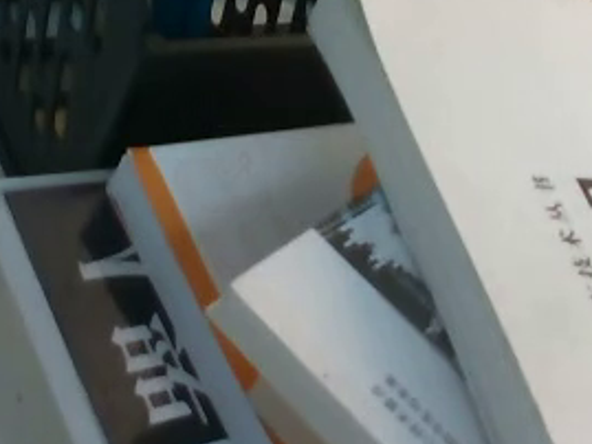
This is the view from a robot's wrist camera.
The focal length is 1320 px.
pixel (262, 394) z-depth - 29.9 centimeters
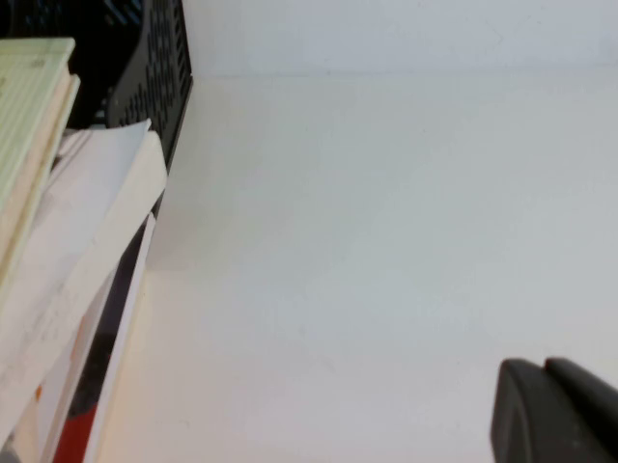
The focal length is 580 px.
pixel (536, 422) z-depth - 9.1 centimeters
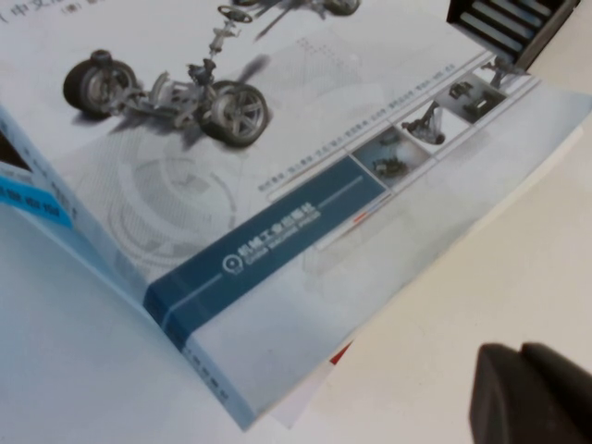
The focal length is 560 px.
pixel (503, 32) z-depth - 47.1 centimeters
